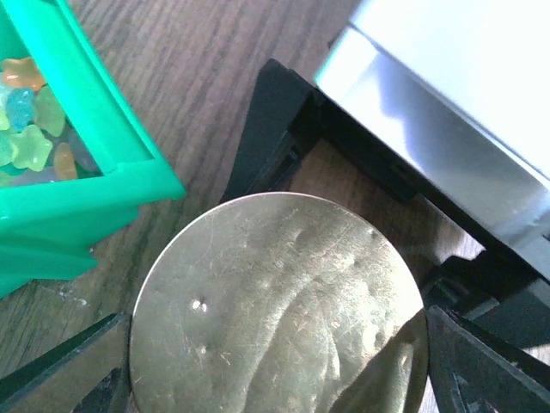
Estimate how far from the lens the spot at pixel column 482, row 359 is.
(a) 3 inches
(b) 2 inches
(a) 3 inches
Estimate how far from the lens the spot at pixel column 279, row 309 is.
(a) 4 inches
(b) 3 inches
(a) 4 inches
Estimate how far from the lens the spot at pixel column 41, row 227 is.
(a) 4 inches
(b) 3 inches
(a) 4 inches
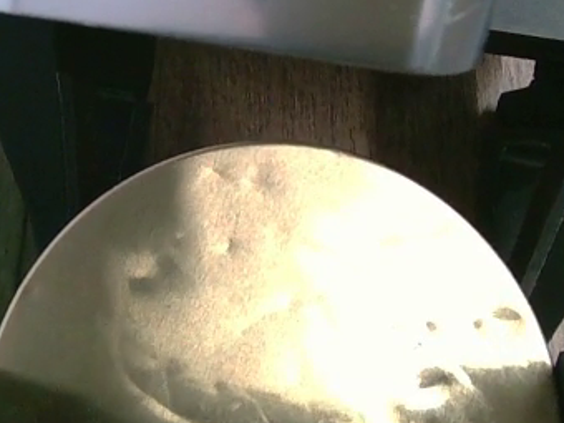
Estimate how far from the lens the spot at pixel column 239, row 194 is.
(a) 2 inches
(b) 6 inches
(c) 4 inches
(d) 1 inch
(c) 4 inches
Estimate how far from the lens the spot at pixel column 466, row 150 is.
(a) 12 inches
(b) 7 inches
(b) 7 inches
Estimate how far from the lens the spot at pixel column 277, row 257 is.
(a) 2 inches
(b) 4 inches
(b) 4 inches
